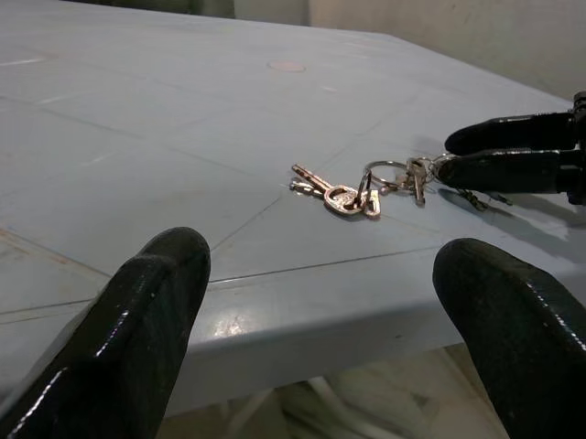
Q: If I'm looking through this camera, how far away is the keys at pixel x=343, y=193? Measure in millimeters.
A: The depth is 227 mm.
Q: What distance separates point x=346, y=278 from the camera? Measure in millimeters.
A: Around 172 mm.
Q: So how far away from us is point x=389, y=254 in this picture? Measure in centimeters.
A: 19.0 cm, roughly.
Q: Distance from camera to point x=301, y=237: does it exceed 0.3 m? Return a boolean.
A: False
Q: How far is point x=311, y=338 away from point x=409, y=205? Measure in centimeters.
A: Around 11.8 cm.
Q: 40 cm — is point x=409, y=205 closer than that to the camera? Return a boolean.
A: True
